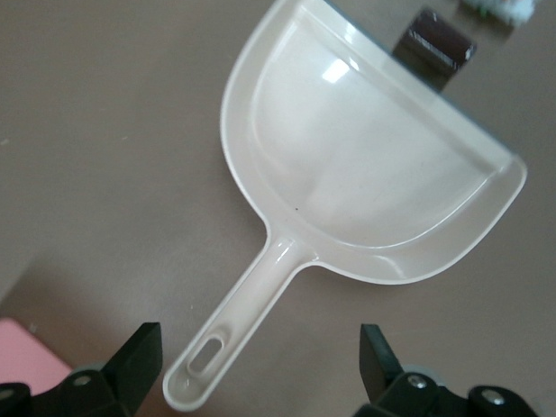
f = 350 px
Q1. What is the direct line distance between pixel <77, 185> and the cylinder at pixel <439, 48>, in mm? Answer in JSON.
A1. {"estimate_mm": 315}

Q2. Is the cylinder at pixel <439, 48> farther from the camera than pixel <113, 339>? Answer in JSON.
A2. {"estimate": false}

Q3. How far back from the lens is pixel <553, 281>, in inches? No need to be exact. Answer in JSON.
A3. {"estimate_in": 12}

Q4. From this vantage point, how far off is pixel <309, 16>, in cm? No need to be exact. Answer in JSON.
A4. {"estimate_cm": 28}

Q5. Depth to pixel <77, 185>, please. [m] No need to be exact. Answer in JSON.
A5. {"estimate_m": 0.31}

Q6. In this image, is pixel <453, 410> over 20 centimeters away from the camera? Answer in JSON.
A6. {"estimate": false}

